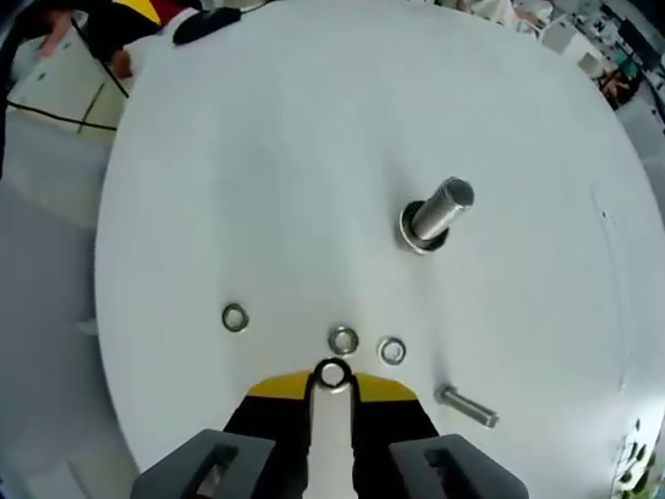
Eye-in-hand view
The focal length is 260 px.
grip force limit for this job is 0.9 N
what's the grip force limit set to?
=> 0.9 N
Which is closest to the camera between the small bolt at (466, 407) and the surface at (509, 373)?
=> the small bolt at (466, 407)
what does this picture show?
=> it's a wide-angle view from a gripper over a white table with some bolts and small metal rings on it.
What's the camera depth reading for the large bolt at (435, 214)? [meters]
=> 0.127 m
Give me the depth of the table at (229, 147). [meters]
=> 0.188 m
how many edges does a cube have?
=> twelve edges
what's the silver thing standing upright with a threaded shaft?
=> it's a metal bolt standing on its head.
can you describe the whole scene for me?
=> a gripper with black and yellow fingers is reaching in over a white table that has a few metal parts spread out on it. there's a bolt standing upright, another bolt lying on its side and some small metal rings. the background around the table edge looks cluttered, with cables and other stuff.
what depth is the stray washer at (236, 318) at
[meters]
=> 0.154 m
